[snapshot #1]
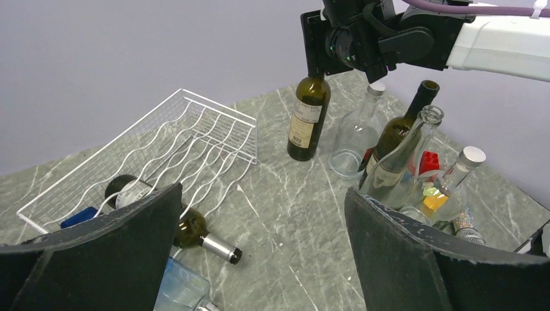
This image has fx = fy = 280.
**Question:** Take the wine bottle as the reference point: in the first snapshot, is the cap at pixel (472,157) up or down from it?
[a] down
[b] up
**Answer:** a

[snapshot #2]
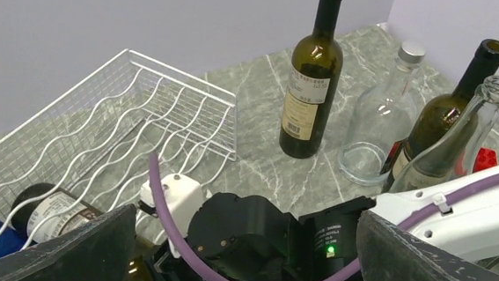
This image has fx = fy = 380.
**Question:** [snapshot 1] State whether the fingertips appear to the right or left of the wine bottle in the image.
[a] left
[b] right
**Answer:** a

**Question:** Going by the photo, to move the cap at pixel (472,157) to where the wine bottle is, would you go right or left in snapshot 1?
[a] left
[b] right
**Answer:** a

